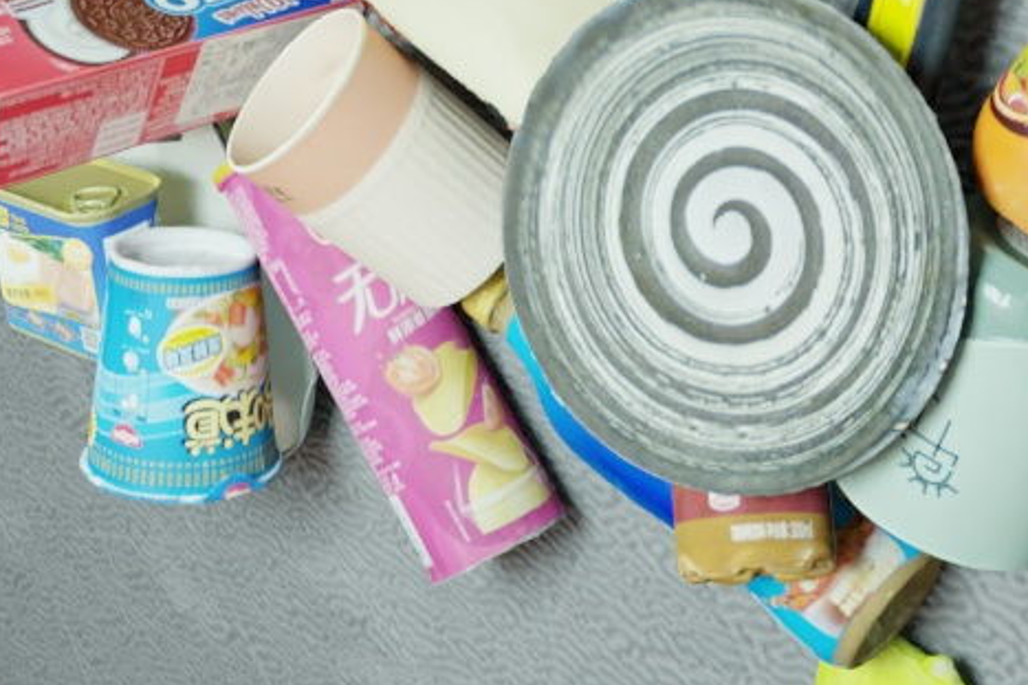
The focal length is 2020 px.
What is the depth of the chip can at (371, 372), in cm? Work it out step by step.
Edge pixels: (224, 166), (451, 577)
Real span across the line of sight ≈ 21.2 cm
Span in pixels = √((451 − 224)² + (577 − 166)²) = 470 px
Distance from the camera = focal length × real span / span in pixels = 2020 × 21.2 / 470 = 91.1 cm
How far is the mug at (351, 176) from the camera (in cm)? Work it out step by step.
Edge pixels: (260, 76), (503, 264)
Real span across the line of sight ≈ 12.9 cm
Span in pixels = √((503 − 260)² + (264 − 76)²) = 307 px
Distance from the camera = focal length × real span / span in pixels = 2020 × 12.9 / 307 = 84.9 cm
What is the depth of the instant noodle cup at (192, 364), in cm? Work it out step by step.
Edge pixels: (180, 226), (180, 503)
Real span across the line of sight ≈ 13.1 cm
Span in pixels = 503 − 226 = 277 px
Distance from the camera = focal length × real span / span in pixels = 2020 × 13.1 / 277 = 95.5 cm
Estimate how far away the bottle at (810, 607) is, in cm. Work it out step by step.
Edge pixels: (459, 305), (914, 611)
Real span across the line of sight ≈ 21.9 cm
Span in pixels = √((914 − 459)² + (611 − 305)²) = 548 px
Distance from the camera = focal length × real span / span in pixels = 2020 × 21.9 / 548 = 80.7 cm
